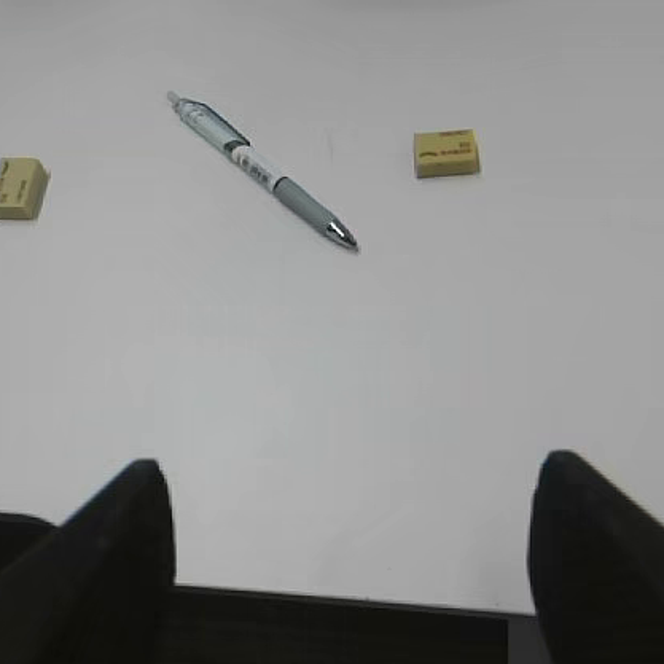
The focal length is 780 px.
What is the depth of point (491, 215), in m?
0.399
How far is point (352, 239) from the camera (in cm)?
39.2
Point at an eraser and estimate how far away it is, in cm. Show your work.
Pixel: (448, 152)
Opposite edges: (414, 156), (477, 150)
Size in pixels = sqrt((477 - 414)**2 + (156 - 150)**2) = 63 px
Actual size ~ 3.3 cm
Distance from the camera = focal length * actual size / size in pixels = 780 * 3.3 / 63 = 40.9 cm
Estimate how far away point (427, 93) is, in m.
0.438
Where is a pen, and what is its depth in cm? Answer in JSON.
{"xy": [196, 115], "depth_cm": 42.9}
